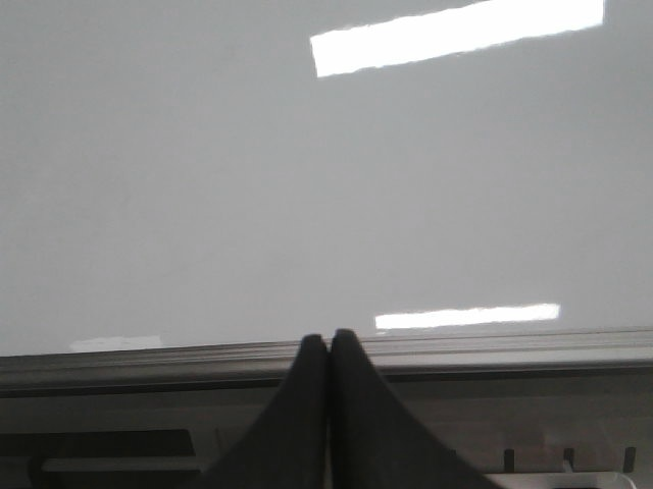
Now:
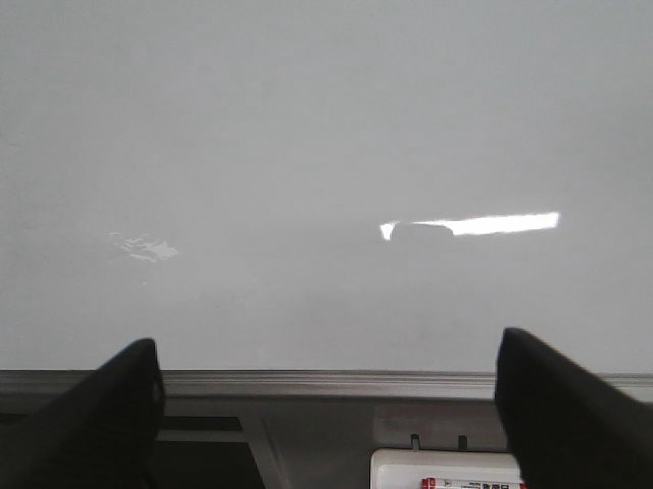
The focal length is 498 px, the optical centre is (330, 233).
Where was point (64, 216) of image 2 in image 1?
[12, 185]
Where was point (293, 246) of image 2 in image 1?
[253, 203]
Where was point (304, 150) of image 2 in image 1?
[268, 105]
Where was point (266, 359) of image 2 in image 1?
[218, 331]
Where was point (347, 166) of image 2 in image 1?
[311, 119]
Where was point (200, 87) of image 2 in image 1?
[165, 51]
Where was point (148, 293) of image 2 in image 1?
[92, 263]
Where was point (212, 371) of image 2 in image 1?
[156, 348]
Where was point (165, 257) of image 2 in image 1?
[115, 222]
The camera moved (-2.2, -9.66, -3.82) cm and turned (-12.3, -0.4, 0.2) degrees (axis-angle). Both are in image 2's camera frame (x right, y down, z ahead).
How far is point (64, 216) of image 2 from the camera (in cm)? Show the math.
Match in image 1: (12, 185)
Lens distortion: small
Corrected for the turn = (12, 185) rotated by (12.3, 0.4, -0.2) degrees = (2, 75)
Parallax in y = 75 − 216 = -141 px
Pixels from centre = 75 − 233 = -158 px
Depth = (focal length × move down − pixels from centre × move ahead) ÷ parallax = (498 × (-9.66) − (-158) × (-3.82)) ÷ (-141) = (-4810.68 − 603.56) ÷ (-141) = -5414.24 ÷ (-141) = 38.4 cm
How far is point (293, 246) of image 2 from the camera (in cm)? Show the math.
Match in image 1: (253, 203)
Lens distortion: small
Corrected for the turn = (253, 203) rotated by (12.3, 0.4, -0.2) degrees = (253, 93)
Parallax in y = 93 − 246 = -153 px
Pixels from centre = 93 − 233 = -140 px
Depth = (focal length × move down − pixels from centre × move ahead) ÷ parallax = (498 × (-9.66) − (-140) × (-3.82)) ÷ (-153) = (-4810.68 − 534.8) ÷ (-153) = -5345.48 ÷ (-153) = 34.9 cm
